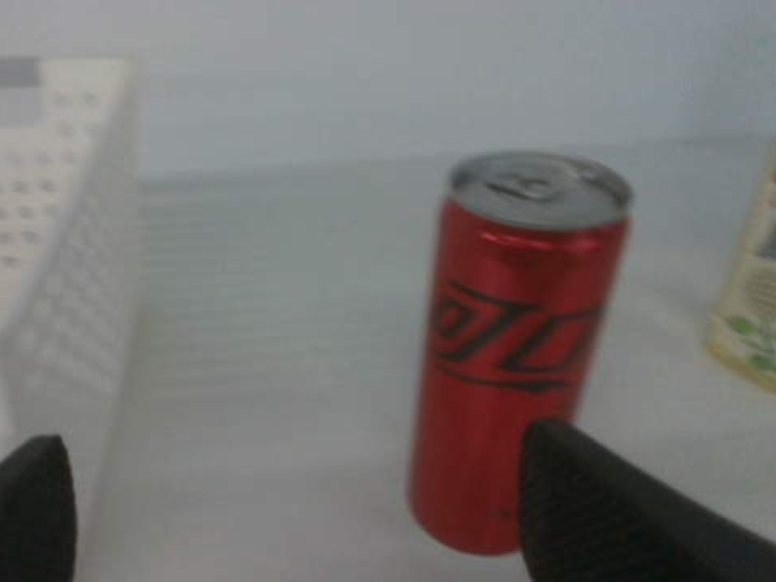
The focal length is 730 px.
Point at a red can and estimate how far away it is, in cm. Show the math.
Position in the image: (518, 350)
Opposite edges: (425, 332), (585, 371)
Apparent span = √((585 - 425)² + (371 - 332)²) = 165 px
Actual span ≈ 5.2 cm
Depth = focal length × actual span / apparent span = 730 × 5.2 / 165 = 23.0 cm
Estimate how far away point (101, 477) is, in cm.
33.0
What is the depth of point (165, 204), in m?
0.594
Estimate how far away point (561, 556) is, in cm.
10.4
